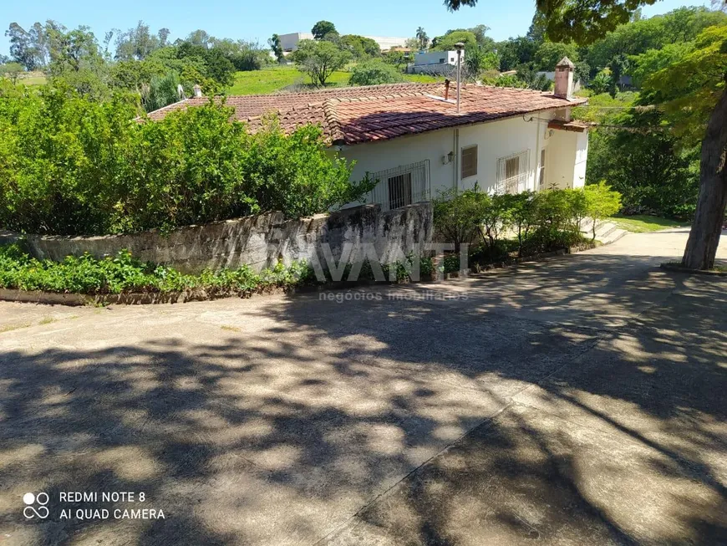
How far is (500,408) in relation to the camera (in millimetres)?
3705

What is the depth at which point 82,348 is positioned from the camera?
4.77 m

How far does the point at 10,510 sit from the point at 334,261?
236 inches

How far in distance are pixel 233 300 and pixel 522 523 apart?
17.3 ft

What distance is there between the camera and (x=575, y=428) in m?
3.44

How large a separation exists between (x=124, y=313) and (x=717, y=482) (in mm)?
6004

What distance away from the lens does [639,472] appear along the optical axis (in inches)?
117

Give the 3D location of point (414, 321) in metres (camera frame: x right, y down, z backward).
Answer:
(0.61, 0.58, -6.07)

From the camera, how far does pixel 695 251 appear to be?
32.5ft

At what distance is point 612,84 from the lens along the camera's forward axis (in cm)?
6612

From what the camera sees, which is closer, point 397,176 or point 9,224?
point 9,224

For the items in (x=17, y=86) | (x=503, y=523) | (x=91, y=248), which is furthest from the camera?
(x=17, y=86)

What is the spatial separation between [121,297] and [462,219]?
6316 mm

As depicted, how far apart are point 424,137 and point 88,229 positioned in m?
7.40

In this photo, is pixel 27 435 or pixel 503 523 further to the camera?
pixel 27 435

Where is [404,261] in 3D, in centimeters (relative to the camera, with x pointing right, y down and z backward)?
(73, -21, -918)

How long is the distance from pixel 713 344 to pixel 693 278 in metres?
4.56

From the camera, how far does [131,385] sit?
3.93 m

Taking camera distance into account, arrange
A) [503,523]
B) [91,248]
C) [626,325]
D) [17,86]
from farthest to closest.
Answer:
1. [17,86]
2. [91,248]
3. [626,325]
4. [503,523]

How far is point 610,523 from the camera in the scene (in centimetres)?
252

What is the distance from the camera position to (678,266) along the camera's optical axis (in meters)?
10.1

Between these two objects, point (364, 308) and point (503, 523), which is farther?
point (364, 308)

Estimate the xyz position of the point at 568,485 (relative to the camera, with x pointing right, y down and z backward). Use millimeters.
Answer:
(1127, 1166, -2791)
